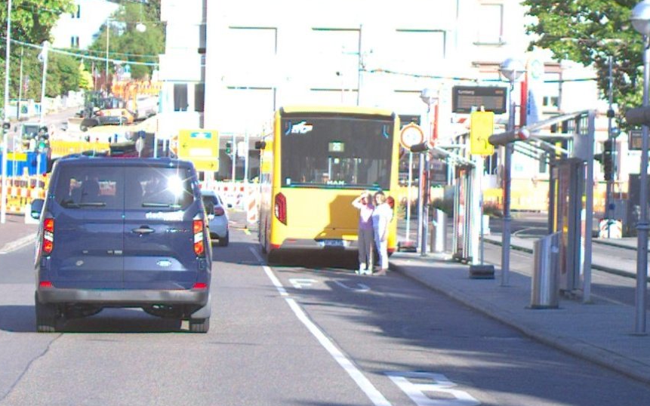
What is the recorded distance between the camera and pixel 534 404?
19.8 metres

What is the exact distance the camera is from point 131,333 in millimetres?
28885

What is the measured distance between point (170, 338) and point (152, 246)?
1014 mm

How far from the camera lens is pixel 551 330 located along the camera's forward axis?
102 ft

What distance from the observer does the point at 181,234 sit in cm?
2802

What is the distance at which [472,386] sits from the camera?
21576mm

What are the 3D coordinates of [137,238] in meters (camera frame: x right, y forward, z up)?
(-2.03, 27.94, -0.38)

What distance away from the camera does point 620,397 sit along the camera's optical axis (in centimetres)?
2096

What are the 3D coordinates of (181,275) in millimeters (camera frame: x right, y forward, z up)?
(-1559, 28045, -788)

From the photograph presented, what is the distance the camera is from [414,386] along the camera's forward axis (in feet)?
69.8

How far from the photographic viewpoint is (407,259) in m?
49.8

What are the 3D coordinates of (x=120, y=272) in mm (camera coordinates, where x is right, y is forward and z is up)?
(-2222, 28038, -744)

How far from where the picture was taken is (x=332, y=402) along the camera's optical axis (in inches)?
764
